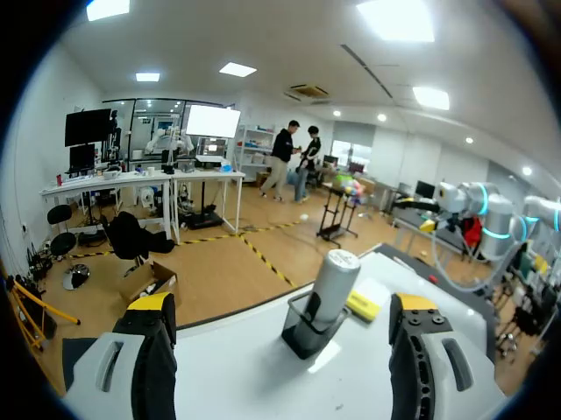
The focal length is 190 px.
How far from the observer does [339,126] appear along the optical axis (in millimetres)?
5221

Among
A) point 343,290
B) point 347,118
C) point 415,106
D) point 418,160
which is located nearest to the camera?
point 343,290

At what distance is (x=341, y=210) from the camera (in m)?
3.67

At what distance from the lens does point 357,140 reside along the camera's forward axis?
192.43 inches

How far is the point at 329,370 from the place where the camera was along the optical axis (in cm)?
22.8

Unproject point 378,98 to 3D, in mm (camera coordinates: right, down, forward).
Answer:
(1888, -2385, 2851)

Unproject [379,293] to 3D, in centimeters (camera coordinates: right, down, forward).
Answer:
(26.4, 21.8, 44.1)

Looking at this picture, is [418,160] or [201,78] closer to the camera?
[201,78]

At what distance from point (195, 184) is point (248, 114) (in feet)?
7.33

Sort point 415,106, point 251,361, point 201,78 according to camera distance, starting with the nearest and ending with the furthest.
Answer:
point 251,361 < point 415,106 < point 201,78

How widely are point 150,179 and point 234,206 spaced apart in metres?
1.79

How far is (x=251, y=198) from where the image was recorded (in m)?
3.62

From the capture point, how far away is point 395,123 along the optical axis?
12.080ft

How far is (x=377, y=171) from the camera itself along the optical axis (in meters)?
4.61

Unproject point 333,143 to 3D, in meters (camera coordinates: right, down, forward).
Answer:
(1.566, -2.356, 5.518)

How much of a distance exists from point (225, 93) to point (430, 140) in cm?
569.0

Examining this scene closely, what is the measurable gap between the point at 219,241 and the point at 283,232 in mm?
887

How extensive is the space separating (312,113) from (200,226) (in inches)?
188.75

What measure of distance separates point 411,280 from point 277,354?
52.5cm

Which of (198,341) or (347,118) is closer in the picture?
(198,341)

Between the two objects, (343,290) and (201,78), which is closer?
(343,290)

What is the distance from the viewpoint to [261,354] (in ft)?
0.81

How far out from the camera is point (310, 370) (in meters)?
0.23
